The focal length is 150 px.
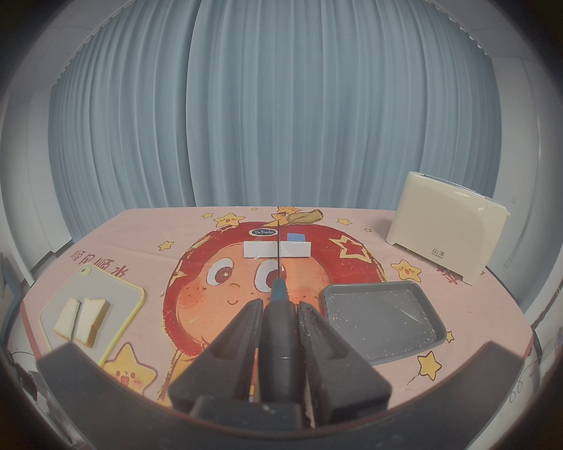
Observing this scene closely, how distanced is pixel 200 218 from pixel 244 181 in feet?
2.058

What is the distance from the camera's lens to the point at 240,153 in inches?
35.00

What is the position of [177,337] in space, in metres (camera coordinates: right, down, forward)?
(-0.119, 0.130, 0.130)

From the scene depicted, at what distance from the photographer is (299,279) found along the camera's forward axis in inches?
8.79

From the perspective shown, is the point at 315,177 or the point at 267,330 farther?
the point at 315,177

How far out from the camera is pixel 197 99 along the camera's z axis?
2.195 feet

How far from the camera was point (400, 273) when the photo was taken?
0.221m

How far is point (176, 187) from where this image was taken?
3.018 ft

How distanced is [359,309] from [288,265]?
127 millimetres

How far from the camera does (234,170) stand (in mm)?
915

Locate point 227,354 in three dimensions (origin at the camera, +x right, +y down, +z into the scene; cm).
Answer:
(-2.1, 5.2, 4.7)

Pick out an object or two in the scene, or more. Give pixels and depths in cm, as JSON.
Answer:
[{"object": "dark grey tray", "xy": [380, 319], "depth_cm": 15.0}, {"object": "white block", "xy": [257, 250], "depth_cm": 26.0}]

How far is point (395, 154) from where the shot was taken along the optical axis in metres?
0.791

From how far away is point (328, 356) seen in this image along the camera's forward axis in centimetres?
4.7

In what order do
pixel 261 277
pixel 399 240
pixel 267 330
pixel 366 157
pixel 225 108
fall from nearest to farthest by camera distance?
pixel 267 330 → pixel 261 277 → pixel 399 240 → pixel 225 108 → pixel 366 157

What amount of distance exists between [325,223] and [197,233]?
0.319 m

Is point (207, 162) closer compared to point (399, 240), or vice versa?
point (399, 240)

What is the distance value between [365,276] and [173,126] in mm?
1172
